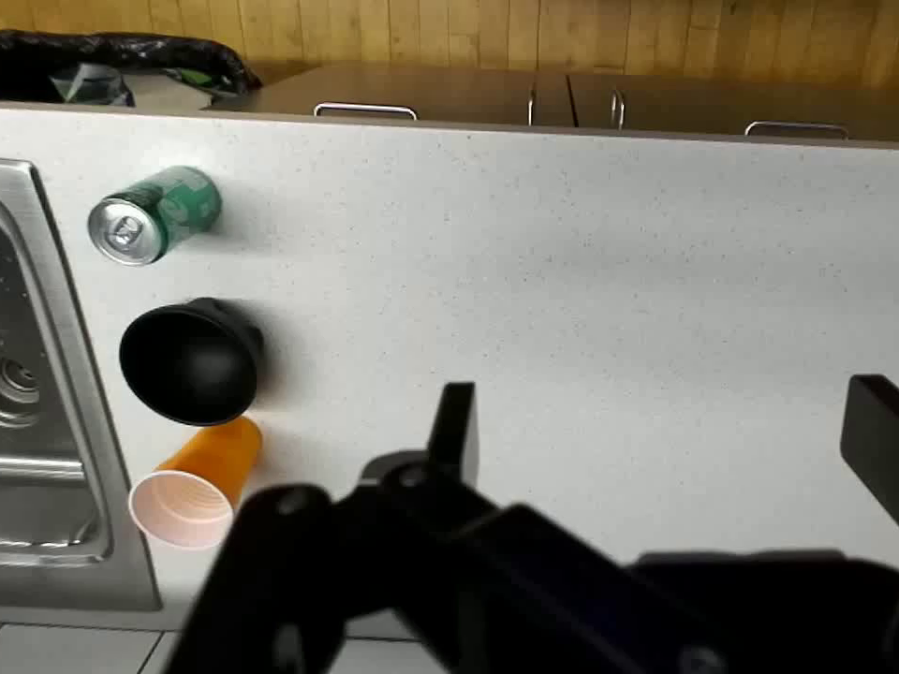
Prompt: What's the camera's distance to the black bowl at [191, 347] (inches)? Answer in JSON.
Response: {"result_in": 26.3}

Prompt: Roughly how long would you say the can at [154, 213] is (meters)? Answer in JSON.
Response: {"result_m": 0.108}

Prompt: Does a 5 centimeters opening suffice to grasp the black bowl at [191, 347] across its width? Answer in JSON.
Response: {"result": false}

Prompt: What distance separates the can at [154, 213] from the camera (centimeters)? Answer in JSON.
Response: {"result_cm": 52.3}

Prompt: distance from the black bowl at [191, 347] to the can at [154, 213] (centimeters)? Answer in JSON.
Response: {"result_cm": 18.4}

